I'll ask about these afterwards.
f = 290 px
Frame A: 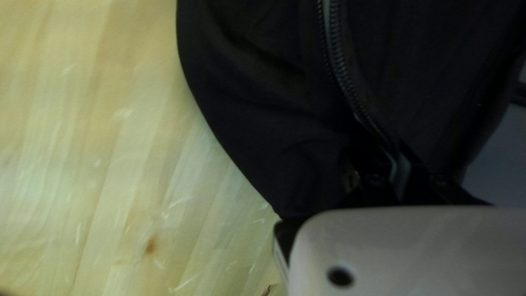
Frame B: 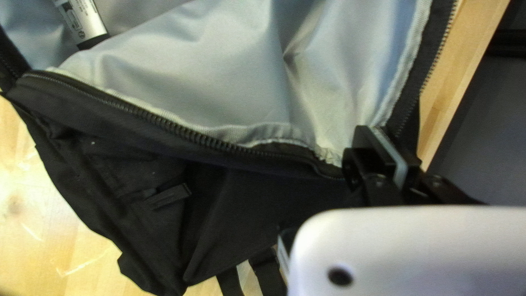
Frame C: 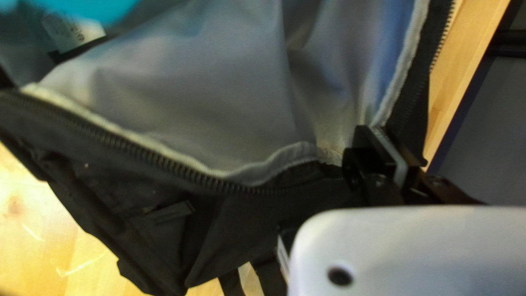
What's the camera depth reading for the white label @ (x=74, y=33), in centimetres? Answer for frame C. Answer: 21.6 cm
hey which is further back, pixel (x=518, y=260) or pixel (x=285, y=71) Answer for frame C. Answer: pixel (x=285, y=71)
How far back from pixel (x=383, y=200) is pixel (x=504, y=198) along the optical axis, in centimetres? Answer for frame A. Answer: 43.8 cm
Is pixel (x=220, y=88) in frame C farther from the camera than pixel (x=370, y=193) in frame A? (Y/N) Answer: Y
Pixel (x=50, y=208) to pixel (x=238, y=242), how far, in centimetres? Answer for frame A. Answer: 21.7 cm
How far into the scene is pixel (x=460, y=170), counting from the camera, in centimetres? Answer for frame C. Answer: 46.4 cm
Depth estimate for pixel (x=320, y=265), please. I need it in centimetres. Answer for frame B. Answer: 7.2 cm
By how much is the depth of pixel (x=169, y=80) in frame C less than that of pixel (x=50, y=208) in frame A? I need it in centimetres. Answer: 8.0 cm
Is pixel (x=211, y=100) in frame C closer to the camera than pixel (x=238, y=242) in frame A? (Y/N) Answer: Y
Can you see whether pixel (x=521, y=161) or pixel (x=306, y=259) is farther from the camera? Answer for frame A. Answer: pixel (x=521, y=161)
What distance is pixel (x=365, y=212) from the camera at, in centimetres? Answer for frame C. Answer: 9.2 cm
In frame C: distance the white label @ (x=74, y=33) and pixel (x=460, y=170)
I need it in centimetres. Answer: 54.3 cm
